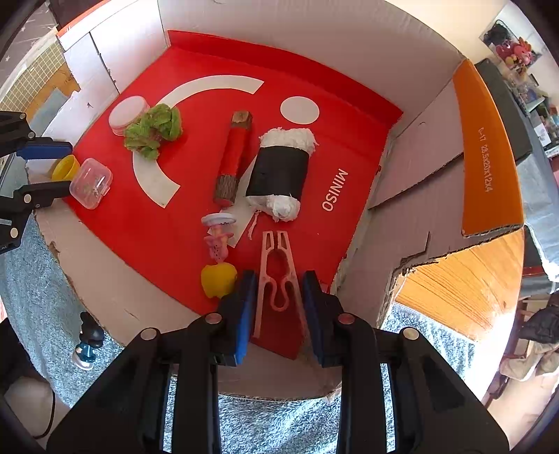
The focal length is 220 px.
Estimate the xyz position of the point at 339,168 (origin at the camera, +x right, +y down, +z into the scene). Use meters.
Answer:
(0.045, -0.041, 0.144)

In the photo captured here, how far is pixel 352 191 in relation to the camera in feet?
0.46

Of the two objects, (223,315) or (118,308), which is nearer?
(223,315)

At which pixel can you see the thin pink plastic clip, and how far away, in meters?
(277,275), 0.115 meters

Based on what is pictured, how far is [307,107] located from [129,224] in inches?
6.33

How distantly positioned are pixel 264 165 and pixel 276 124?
0.05m

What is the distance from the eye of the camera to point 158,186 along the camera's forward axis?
0.427 ft

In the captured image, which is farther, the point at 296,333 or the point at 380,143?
the point at 380,143

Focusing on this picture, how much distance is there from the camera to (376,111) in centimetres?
15.8

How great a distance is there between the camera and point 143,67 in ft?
0.50

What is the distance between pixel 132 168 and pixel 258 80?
12.8 centimetres

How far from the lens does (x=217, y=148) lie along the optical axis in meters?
0.14

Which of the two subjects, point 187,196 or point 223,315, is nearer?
point 223,315

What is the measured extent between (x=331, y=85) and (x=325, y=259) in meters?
0.15

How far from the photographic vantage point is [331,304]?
0.08m

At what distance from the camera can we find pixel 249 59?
16.4 centimetres

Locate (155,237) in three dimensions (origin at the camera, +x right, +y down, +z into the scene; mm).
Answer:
(-75, 7, 122)

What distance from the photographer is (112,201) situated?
124 mm
